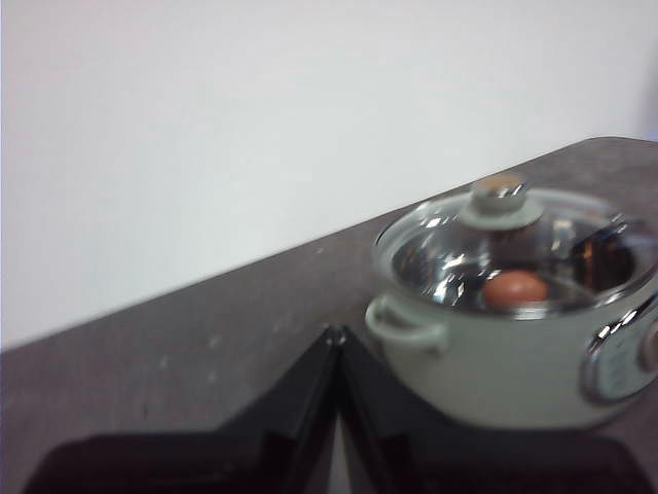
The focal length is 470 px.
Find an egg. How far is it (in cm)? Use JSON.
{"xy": [514, 289], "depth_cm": 44.7}
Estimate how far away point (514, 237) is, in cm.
39.5
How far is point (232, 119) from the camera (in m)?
0.716
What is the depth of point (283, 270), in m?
0.749
